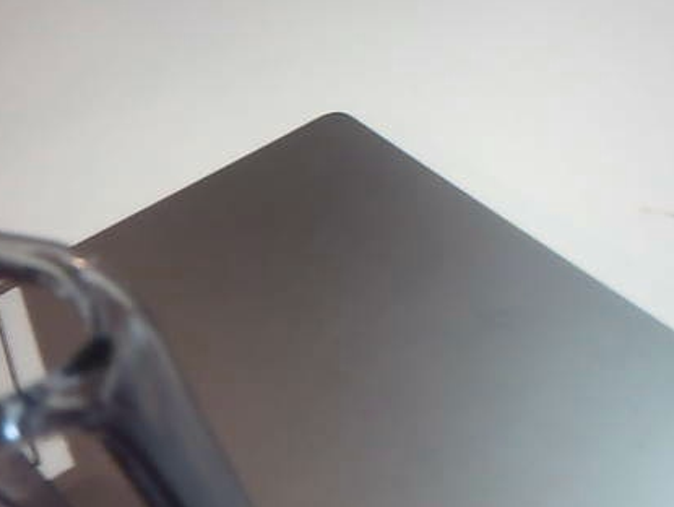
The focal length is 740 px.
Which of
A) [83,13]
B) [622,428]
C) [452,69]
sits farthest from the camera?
[83,13]

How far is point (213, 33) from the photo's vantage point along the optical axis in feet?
1.466

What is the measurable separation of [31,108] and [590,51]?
1.004 ft

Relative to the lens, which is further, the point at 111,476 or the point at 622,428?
the point at 111,476

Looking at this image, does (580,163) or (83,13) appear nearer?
(580,163)

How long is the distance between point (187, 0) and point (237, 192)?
28.6 cm

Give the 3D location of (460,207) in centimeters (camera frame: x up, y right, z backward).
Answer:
(1.4, 3.8, -22.4)

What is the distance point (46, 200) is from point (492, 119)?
0.203m

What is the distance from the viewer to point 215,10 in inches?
18.70

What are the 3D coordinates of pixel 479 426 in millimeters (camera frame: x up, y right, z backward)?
(-39, 32, -162)

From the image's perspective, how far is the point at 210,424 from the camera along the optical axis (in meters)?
0.186

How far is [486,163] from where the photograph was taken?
0.273 metres

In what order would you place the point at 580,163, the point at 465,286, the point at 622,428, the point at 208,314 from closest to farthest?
the point at 622,428 < the point at 465,286 < the point at 208,314 < the point at 580,163

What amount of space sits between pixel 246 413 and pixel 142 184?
175 mm

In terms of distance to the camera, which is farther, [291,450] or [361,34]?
[361,34]

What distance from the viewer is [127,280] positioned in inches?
9.57

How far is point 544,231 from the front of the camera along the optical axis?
0.236m

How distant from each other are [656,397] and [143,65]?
363 mm

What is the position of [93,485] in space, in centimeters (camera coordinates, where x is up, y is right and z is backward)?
(-5.7, -5.9, -18.1)

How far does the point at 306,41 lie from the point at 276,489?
0.948 feet

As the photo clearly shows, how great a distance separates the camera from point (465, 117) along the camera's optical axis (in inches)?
11.83

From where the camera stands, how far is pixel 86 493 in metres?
0.180

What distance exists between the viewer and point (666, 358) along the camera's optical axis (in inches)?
6.34
